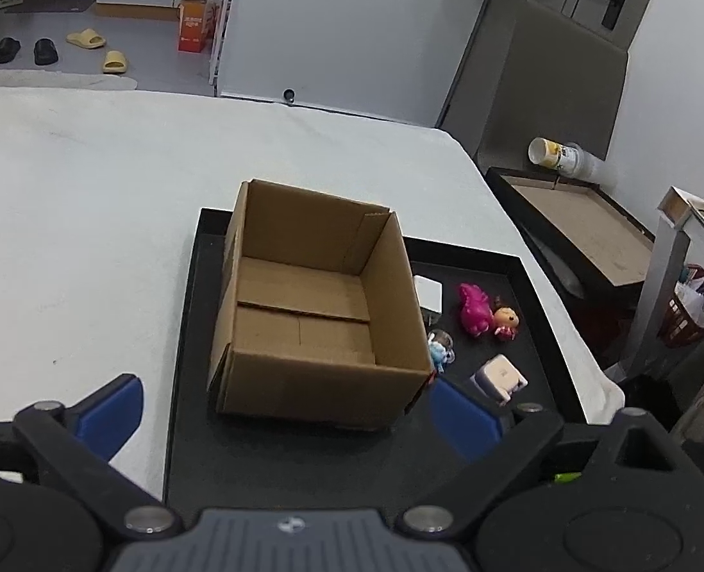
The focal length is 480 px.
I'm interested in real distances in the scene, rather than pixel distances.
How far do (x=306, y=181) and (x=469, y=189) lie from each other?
29.6 cm

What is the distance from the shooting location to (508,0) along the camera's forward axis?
58.76 inches

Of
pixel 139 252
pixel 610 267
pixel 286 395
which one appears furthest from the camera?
pixel 610 267

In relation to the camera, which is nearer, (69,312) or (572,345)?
(69,312)

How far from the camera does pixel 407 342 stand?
0.41m

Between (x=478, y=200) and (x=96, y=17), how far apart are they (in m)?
2.62

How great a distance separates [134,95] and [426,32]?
1.34 m

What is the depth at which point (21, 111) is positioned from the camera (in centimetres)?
61.7

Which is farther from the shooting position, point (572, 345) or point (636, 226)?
point (636, 226)

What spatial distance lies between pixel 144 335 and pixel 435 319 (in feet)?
1.01

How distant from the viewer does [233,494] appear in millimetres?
338

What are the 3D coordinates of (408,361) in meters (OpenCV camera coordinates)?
(0.048, 0.064, 0.401)

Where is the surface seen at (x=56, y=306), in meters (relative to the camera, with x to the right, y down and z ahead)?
(-0.281, 0.022, 0.397)

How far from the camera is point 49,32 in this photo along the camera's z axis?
6.278 feet

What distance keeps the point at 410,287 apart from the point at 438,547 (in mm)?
371

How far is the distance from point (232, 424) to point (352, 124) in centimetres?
64.5

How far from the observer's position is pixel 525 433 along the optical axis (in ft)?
0.28

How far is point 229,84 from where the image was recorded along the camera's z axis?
172.8cm

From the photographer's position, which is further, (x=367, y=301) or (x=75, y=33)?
(x=75, y=33)

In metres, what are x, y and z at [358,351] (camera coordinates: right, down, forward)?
(0.007, 0.064, 0.465)

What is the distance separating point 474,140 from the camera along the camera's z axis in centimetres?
171.4

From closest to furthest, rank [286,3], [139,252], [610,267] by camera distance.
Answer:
[139,252]
[610,267]
[286,3]

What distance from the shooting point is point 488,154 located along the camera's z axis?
3.360 feet
